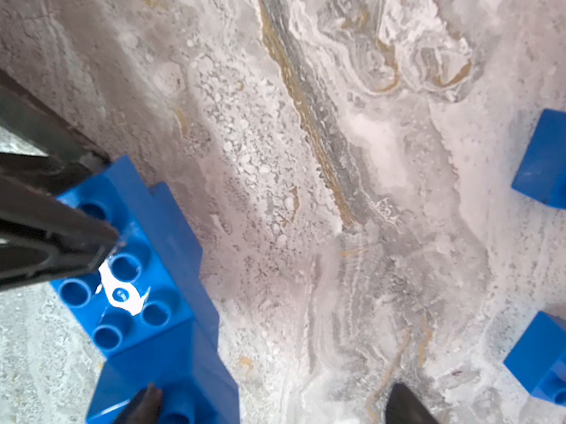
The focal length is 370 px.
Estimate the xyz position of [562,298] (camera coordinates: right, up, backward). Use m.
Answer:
(0.133, -0.038, -0.184)

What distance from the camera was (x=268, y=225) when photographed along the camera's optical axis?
0.149m

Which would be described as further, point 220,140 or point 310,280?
point 310,280

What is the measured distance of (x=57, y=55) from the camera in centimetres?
11.6

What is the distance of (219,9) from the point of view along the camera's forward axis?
11.8 centimetres

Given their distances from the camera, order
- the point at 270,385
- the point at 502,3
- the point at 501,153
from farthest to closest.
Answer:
the point at 270,385
the point at 501,153
the point at 502,3

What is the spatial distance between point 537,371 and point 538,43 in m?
0.134

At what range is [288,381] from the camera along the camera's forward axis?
0.592ft

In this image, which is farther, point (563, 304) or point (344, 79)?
point (563, 304)

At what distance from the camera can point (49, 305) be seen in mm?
149

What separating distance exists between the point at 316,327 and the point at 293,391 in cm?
3.6

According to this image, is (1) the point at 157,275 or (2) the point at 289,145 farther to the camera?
(2) the point at 289,145

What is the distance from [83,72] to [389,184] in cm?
11.8

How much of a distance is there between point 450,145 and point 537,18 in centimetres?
4.9

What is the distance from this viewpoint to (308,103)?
0.134m

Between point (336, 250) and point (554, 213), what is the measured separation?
0.096 metres

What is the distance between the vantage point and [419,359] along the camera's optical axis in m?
0.186

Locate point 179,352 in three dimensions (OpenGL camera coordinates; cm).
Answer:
(-2.9, -3.6, -10.3)

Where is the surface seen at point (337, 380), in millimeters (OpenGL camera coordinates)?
(26, -76, -185)

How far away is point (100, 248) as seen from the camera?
95 millimetres

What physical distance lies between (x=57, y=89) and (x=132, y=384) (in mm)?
92

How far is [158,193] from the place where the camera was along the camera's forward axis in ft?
0.416

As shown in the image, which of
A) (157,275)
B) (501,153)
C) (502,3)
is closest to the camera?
(157,275)
